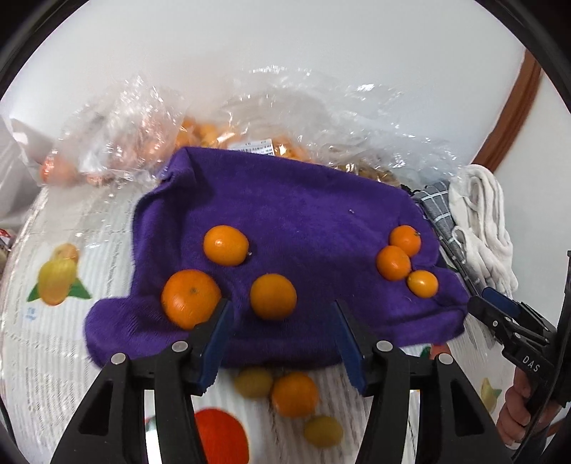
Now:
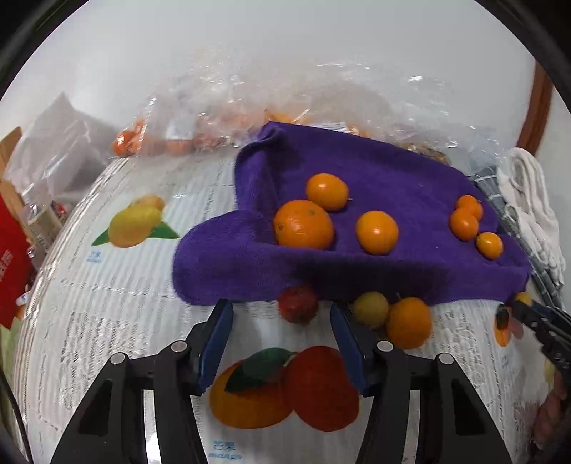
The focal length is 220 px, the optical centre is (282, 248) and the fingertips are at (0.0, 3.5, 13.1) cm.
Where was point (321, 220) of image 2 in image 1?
[204, 297]
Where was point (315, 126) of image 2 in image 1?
[235, 148]
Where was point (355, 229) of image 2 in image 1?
[250, 293]
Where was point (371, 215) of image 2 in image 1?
[266, 281]
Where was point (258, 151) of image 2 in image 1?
[156, 200]
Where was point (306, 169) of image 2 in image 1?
[216, 206]
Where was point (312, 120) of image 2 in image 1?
[234, 139]
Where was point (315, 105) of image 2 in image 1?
[241, 119]
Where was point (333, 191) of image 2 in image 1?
[230, 248]
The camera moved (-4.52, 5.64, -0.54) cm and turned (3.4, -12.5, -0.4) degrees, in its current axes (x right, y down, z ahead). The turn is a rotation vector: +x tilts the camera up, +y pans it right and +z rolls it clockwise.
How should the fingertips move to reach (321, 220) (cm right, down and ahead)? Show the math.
In image 1: (204, 297)
Lens distortion: small
Without the rotation = (204, 297) rotated by (-3.4, 12.5, 0.4) degrees = (254, 308)
Disparity in y = 308 - 220 = 88 px
Pixels from centre = 308 - 248 = 60 px
Depth = (focal length × move down - pixels from centre × move ahead) / disparity = (220 × 5.64 - 60 × (-0.54)) / 88 = (1240.8 - (-32.4)) / 88 = 1273.2 / 88 = 14.5 cm
Right of the camera = (x - centre x) × depth / focal length = (321 - 282) × 14.5 / 220 = 2.6 cm
Down from the camera = (y - centre y) × depth / focal length = (220 - 248) × 14.5 / 220 = -1.8 cm
Offset = (right, down, depth) - fingertips = (2.6, -1.8, 14.5) - (0.0, 3.5, 13.1) = (2.6, -5.3, 1.4) cm
Between the fingers? no
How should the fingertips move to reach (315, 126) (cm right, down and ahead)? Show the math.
In image 1: (235, 148)
Lens distortion: too large to triangulate
Depth by eye ≈ 26.0 cm
Right of the camera ≈ 4.5 cm
Down from the camera ≈ -16.4 cm
Offset = (right, down, depth) - fingertips = (4.5, -16.4, 26.0) - (0.0, 3.5, 13.1) = (4.5, -19.9, 12.9) cm
Between the fingers? no
